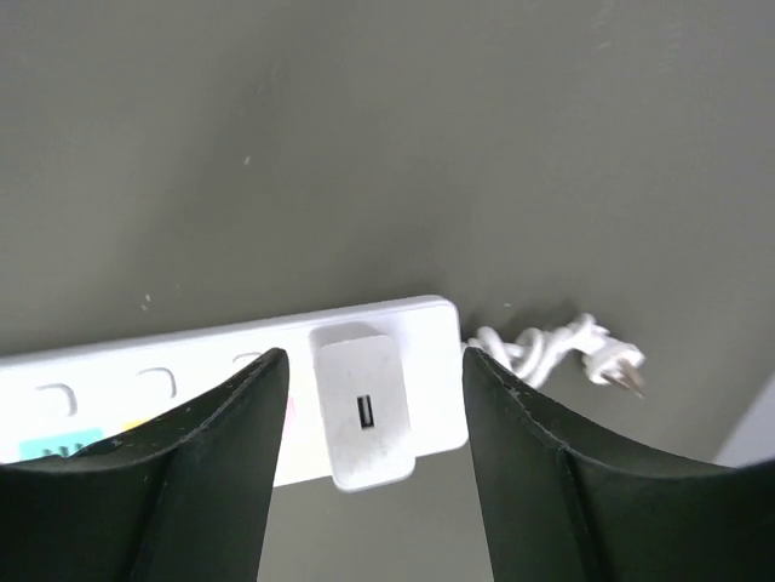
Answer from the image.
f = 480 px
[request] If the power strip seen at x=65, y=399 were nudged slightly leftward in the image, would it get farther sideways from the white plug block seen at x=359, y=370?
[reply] Yes
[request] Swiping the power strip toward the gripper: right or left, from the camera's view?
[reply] Right
